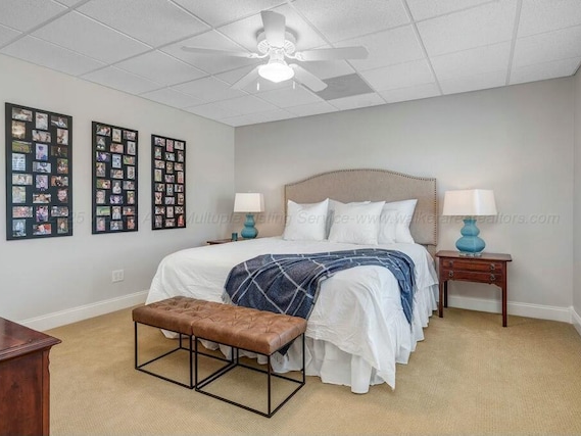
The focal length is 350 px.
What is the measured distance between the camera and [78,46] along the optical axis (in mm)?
2850

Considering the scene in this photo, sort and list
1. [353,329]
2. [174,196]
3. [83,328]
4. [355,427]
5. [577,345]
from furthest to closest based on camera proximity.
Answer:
[174,196] → [83,328] → [577,345] → [353,329] → [355,427]

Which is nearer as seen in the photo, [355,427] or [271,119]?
[355,427]

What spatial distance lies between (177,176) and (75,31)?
7.10 ft

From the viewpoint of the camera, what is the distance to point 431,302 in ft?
11.9

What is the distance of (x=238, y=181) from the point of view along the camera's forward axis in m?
5.54

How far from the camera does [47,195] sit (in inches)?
130

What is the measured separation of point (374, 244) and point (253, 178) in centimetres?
243

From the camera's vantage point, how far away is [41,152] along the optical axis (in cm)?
324

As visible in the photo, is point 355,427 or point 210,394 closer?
point 355,427

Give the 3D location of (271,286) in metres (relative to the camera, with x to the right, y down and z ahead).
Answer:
(-0.13, 0.48, 2.46)

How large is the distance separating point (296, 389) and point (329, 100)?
3.18 meters

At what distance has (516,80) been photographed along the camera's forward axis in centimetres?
346

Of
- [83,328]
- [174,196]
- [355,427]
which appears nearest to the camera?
[355,427]

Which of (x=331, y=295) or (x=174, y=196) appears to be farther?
(x=174, y=196)

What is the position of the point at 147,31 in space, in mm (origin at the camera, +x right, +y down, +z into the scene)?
(-1048, -1371, 2591)

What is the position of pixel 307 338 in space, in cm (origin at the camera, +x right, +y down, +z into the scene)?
(12, 82, 239)

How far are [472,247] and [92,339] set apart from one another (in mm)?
3654

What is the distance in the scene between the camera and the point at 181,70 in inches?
131

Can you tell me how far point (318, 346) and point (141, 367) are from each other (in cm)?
126

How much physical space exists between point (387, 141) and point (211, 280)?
2.78 metres

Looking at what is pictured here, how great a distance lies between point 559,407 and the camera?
194 centimetres

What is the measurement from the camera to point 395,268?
2.59m
